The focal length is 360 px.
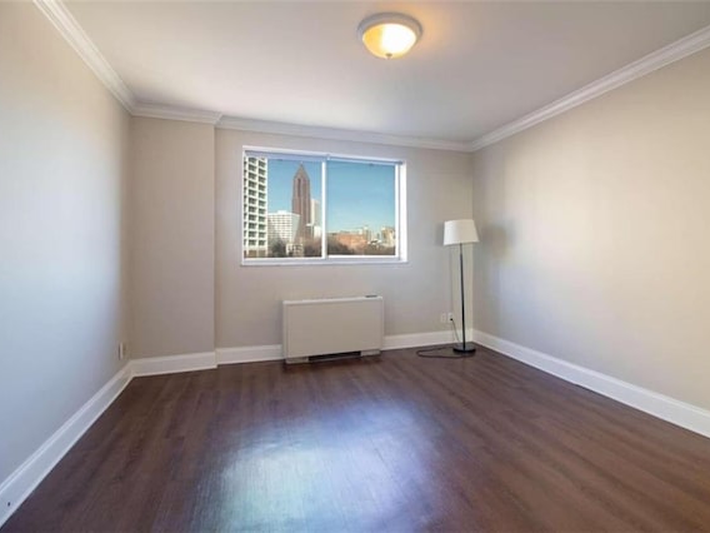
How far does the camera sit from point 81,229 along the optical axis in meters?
2.30

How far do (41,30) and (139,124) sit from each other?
1.45 metres

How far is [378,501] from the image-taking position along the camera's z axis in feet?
5.34

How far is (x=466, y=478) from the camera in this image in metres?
1.79

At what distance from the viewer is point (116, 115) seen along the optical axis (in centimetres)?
289

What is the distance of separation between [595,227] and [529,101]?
1236mm

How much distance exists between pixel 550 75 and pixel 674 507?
2.72 metres

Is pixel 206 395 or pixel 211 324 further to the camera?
pixel 211 324

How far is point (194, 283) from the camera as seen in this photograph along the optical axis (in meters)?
3.43

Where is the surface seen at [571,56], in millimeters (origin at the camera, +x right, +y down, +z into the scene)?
(1467, -1415, 2375)

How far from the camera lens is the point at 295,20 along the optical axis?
2017mm

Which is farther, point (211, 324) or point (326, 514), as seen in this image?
point (211, 324)

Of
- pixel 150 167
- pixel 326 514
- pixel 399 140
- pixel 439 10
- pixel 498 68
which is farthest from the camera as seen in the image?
pixel 399 140

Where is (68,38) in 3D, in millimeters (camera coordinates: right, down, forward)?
(-1654, -1317, 2091)

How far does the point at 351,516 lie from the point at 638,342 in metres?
2.37

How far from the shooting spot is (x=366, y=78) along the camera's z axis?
2682 millimetres

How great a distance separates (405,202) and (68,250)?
3.20m

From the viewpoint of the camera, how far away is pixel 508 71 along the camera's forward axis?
259 centimetres

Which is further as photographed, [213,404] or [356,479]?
[213,404]

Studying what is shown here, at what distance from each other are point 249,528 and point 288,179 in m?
3.20

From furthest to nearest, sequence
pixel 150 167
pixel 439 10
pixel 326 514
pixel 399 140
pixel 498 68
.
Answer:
1. pixel 399 140
2. pixel 150 167
3. pixel 498 68
4. pixel 439 10
5. pixel 326 514

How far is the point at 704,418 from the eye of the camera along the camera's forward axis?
2.17m

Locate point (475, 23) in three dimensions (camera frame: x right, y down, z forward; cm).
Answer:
(69, -139, 202)
